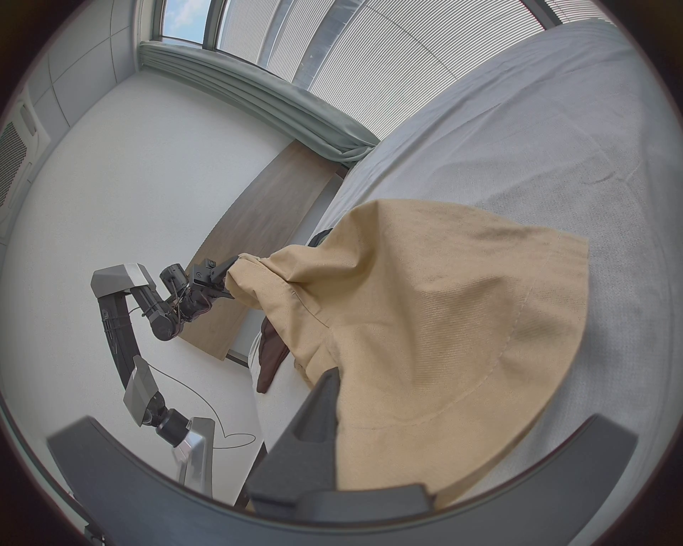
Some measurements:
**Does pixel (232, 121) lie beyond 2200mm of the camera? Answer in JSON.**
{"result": false}

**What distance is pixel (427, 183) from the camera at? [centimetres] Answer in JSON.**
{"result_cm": 29.9}

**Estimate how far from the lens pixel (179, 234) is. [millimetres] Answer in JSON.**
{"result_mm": 787}

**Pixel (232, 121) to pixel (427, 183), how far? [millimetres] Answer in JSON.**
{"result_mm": 1511}

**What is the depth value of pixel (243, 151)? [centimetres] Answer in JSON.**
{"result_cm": 100.3}

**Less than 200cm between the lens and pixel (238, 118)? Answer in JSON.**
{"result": true}

